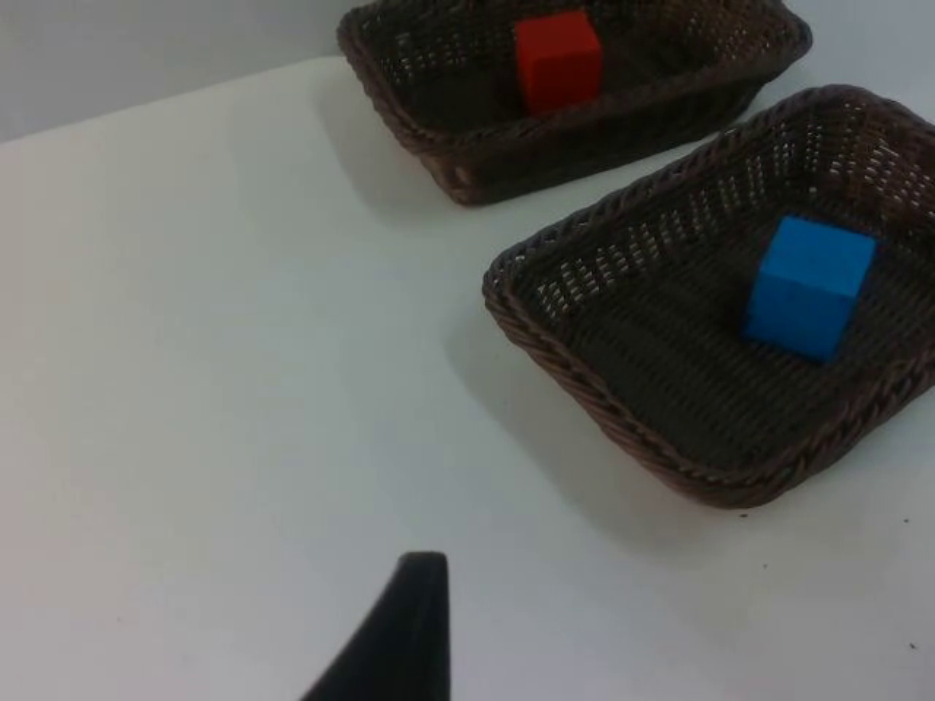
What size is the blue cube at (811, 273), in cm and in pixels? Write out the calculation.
Actual span ≈ 6.9 cm
Edges: (785, 348), (829, 226)
Span in the image = √((829 − 785)² + (348 − 226)²) = 130 px
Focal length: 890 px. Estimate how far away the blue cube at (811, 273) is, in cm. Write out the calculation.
Distance = focal length × actual span ÷ span in the image = 890 × 6.9 ÷ 130 = 47.2 cm
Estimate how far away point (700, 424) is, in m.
0.466
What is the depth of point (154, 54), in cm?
68.5
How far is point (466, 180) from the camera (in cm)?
57.6
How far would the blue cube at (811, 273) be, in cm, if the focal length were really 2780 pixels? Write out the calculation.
Distance = focal length × actual span ÷ span in the image = 2780 × 6.9 ÷ 130 = 147.6 cm
